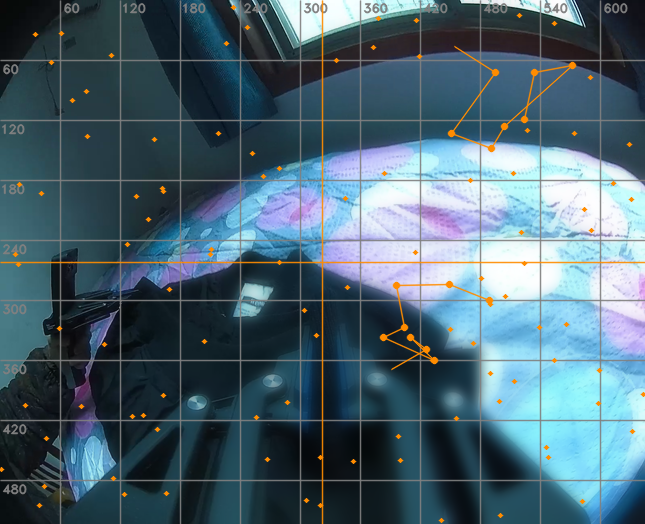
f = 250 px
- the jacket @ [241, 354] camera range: 20.5 cm
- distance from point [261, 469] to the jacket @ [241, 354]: 17.3 cm
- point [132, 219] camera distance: 96.1 cm
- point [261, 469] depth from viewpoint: 4.4 cm
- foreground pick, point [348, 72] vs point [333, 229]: point [333, 229]
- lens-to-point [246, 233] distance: 42.5 cm
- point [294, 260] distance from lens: 29.1 cm
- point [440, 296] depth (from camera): 20.9 cm
